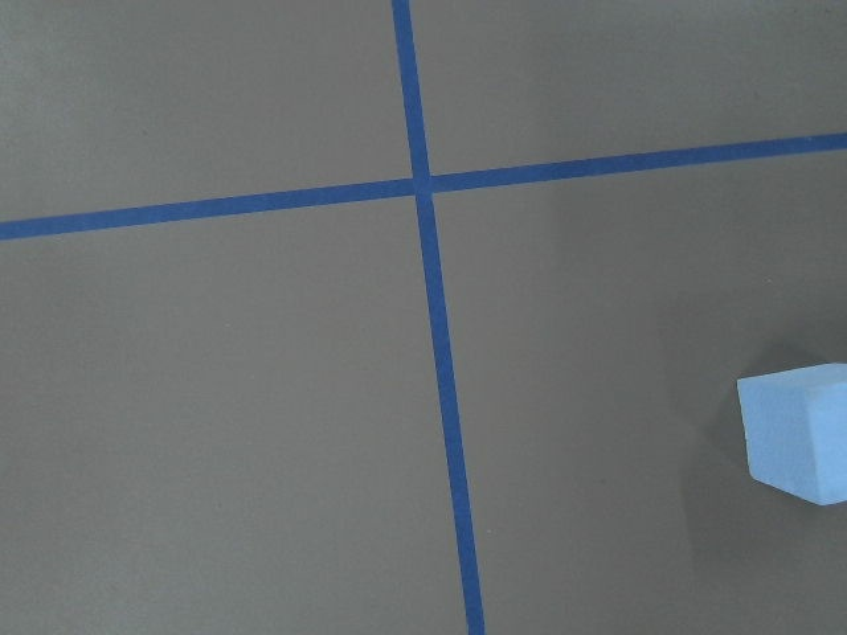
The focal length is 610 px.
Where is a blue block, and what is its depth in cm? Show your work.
Pixel: (792, 409)
Edge pixels: (792, 371), (792, 494)
Span in the image = 494 - 371 = 123 px
Real span ≈ 6.8 cm
Distance = focal length · real span / span in the image = 610 · 6.8 / 123 = 33.7 cm
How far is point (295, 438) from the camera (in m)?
0.352
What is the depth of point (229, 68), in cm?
35.2
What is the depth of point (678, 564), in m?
0.367
